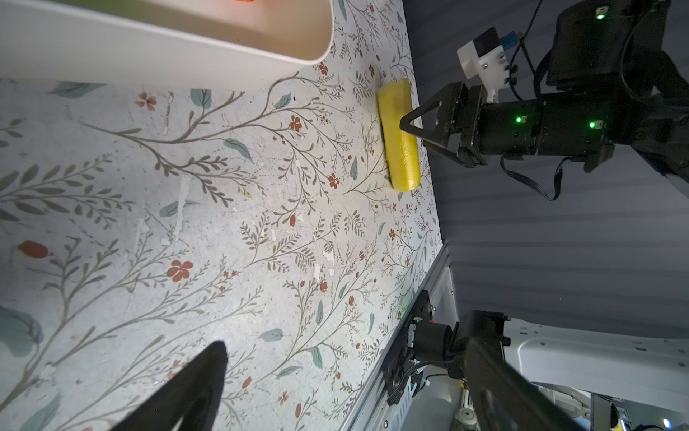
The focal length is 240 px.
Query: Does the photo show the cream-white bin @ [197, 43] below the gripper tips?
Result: no
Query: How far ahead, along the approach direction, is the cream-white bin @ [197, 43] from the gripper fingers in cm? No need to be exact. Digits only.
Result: 6
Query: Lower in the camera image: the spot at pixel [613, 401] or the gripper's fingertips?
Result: the spot at pixel [613, 401]
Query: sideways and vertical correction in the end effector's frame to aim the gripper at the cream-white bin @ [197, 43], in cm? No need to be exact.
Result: 6 to the left; 10 up
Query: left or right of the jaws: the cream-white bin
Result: left
